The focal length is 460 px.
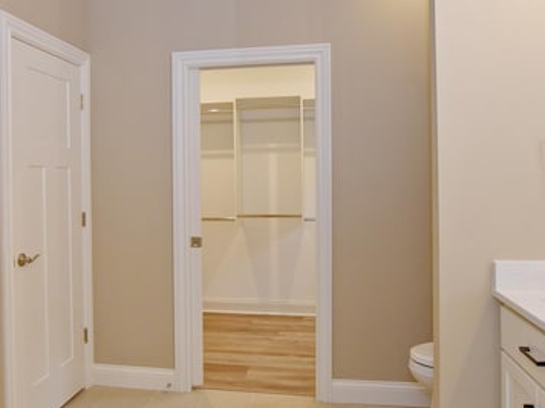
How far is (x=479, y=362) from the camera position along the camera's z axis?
1.87 m

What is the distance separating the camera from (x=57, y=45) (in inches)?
97.5

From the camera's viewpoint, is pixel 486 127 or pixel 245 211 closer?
pixel 486 127

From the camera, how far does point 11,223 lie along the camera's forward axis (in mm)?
2152

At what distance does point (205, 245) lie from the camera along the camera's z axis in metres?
4.74

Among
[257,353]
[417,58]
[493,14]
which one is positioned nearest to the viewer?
[493,14]

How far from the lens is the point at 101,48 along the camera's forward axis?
9.39ft

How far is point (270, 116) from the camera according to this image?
4.57m

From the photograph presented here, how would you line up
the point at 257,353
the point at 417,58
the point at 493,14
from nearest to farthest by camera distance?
the point at 493,14 < the point at 417,58 < the point at 257,353

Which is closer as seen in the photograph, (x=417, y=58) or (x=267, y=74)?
(x=417, y=58)

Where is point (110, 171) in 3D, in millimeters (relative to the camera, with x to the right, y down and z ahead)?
(-1064, -213, 2911)

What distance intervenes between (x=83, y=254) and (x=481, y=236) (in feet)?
7.40

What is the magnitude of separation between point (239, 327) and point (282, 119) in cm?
204

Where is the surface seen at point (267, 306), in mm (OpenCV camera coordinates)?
(-73, 1020, 4667)

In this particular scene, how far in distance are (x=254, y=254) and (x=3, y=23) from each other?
3157 millimetres

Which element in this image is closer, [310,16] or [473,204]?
[473,204]

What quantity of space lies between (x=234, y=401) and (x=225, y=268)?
76.2 inches

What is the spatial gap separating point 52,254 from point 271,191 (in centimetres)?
244

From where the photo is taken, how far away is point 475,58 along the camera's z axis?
5.92ft

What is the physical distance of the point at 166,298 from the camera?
9.60ft

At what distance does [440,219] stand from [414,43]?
1.32 m

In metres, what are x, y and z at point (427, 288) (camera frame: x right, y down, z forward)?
(0.89, 0.49, 2.80)

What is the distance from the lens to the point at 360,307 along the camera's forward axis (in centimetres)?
283
